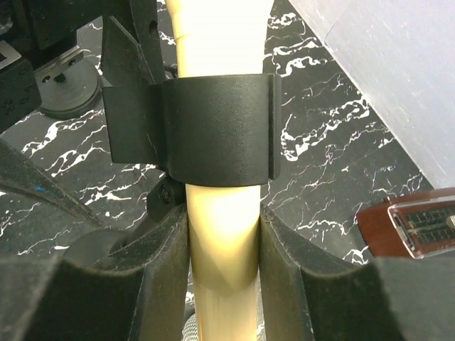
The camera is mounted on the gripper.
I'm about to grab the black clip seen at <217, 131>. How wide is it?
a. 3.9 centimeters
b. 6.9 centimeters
a. 3.9 centimeters
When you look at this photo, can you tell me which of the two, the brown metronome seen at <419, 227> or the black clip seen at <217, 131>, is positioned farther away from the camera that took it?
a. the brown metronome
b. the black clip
a. the brown metronome
